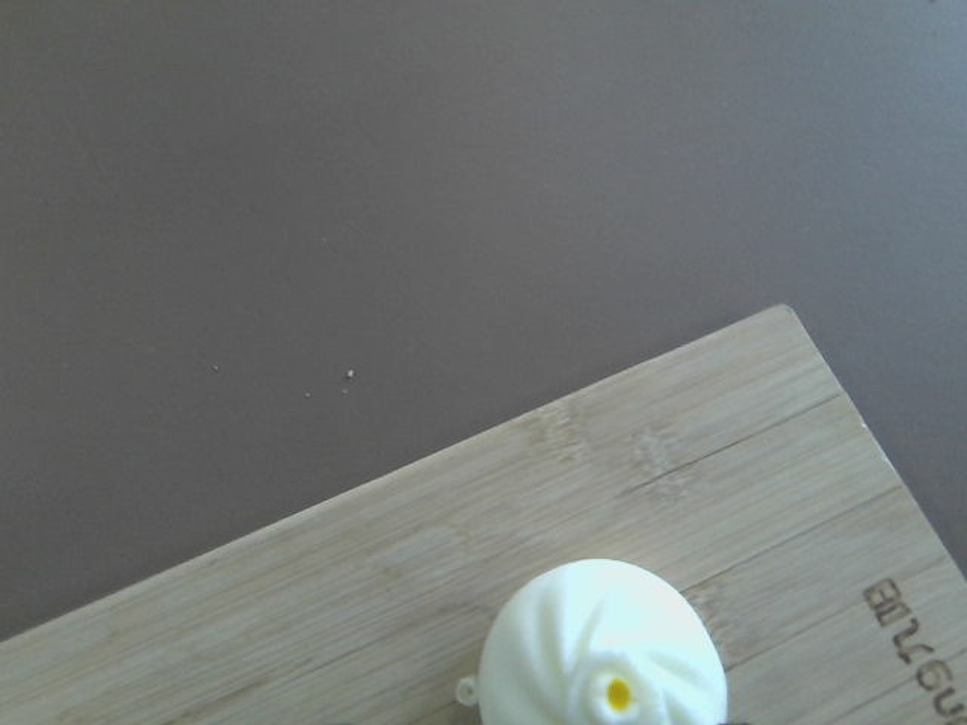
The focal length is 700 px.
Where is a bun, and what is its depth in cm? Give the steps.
Position in the image: (605, 653)
Endpoints: (485, 641), (712, 641)
Span in the image = 712 - 485 = 227 px
Physical span ≈ 5.5 cm
Depth = focal length * physical span / span in the image = 700 * 5.5 / 227 = 17.0 cm
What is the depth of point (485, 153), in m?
0.26
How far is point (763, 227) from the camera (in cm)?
25.0
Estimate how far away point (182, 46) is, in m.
0.28
